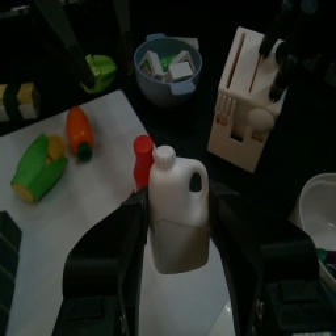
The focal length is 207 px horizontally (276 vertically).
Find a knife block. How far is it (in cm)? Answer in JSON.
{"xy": [249, 81], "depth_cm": 23.1}
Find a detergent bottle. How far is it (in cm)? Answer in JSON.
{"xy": [177, 210], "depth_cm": 12.2}
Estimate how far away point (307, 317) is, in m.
0.064
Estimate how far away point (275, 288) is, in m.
0.071
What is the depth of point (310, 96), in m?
0.418
